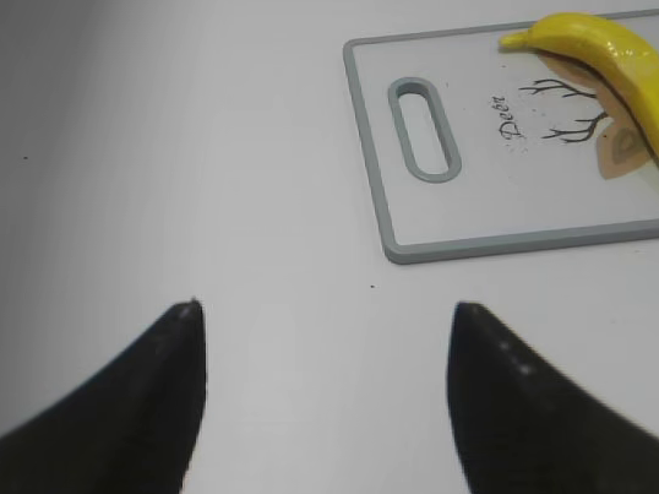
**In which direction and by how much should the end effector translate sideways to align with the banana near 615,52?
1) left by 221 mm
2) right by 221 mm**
2

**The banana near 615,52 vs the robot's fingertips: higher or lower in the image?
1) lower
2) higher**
2

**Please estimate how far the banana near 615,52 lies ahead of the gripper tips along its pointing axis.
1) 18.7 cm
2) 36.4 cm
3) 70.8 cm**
2

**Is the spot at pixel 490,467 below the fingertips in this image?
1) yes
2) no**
1

